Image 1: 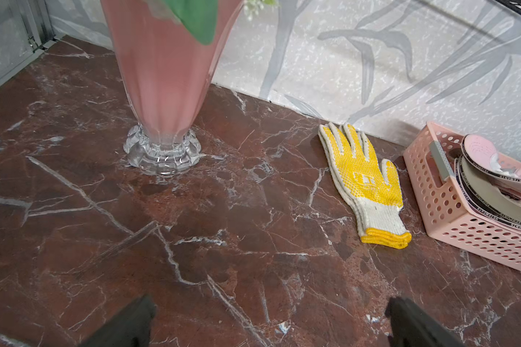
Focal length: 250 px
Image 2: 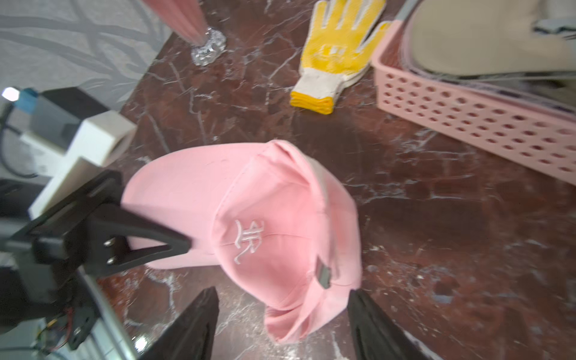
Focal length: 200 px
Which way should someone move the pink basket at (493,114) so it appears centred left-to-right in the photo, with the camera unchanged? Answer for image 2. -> left
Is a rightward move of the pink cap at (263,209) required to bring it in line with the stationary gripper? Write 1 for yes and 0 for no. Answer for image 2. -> 1
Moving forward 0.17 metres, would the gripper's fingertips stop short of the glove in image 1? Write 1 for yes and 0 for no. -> 1
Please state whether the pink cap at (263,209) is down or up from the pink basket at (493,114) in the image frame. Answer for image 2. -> down
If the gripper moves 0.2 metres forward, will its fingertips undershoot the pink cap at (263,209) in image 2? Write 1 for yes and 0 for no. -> 0
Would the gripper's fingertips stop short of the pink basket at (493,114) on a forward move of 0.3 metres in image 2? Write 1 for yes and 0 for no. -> 0
